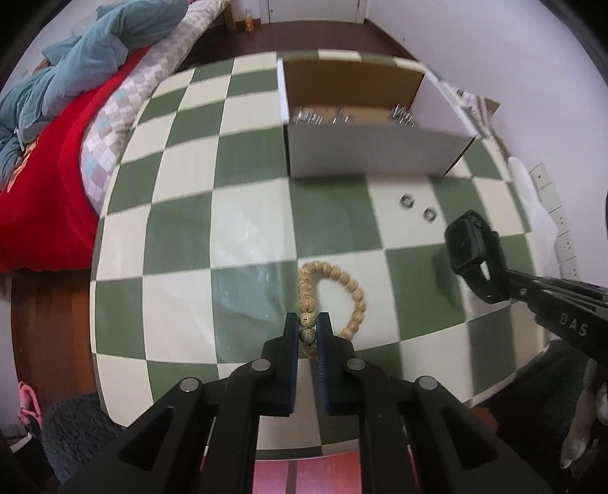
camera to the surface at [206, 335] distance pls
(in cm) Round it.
The camera is 18 cm from the surface at [206, 335].
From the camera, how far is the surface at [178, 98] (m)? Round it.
Around 0.27 m.
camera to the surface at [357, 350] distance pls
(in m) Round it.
I'd say 0.18 m.
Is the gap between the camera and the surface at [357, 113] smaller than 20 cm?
No.
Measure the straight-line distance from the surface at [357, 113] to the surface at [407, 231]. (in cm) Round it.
17 cm or so.
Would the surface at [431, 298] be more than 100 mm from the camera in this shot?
Yes.
